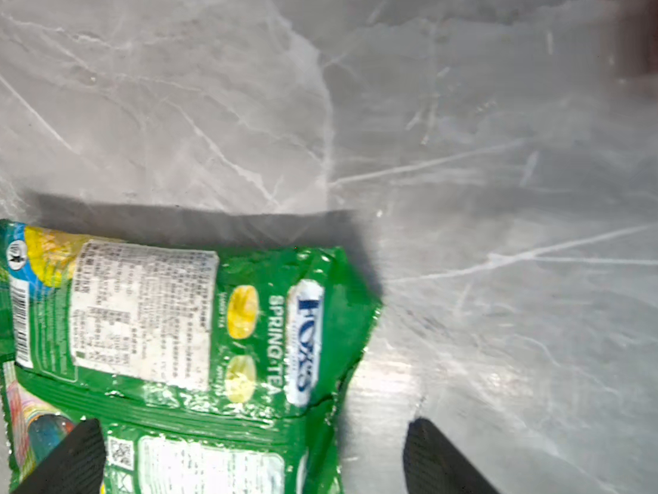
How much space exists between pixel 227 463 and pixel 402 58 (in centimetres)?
15.7

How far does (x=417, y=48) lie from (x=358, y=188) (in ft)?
0.160

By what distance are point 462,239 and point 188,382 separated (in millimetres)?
114

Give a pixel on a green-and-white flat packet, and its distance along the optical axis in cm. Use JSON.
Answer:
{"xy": [182, 377], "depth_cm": 15.3}

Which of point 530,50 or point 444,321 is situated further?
point 444,321

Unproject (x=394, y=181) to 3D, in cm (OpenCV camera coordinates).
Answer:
(2.2, -2.3, 15.2)

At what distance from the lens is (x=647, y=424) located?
167 mm

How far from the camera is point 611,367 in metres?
0.162

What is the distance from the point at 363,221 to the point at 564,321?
75 millimetres

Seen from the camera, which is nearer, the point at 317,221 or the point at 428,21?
the point at 428,21

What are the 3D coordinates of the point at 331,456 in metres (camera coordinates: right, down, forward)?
(-0.001, 0.081, 0.179)

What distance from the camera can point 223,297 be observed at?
0.489 feet

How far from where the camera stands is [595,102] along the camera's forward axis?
5.54 inches

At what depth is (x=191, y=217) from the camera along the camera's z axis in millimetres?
164

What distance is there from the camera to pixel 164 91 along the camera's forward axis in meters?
0.150

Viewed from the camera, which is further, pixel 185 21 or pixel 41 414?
pixel 41 414

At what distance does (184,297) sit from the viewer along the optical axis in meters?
0.148

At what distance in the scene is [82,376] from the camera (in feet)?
0.512
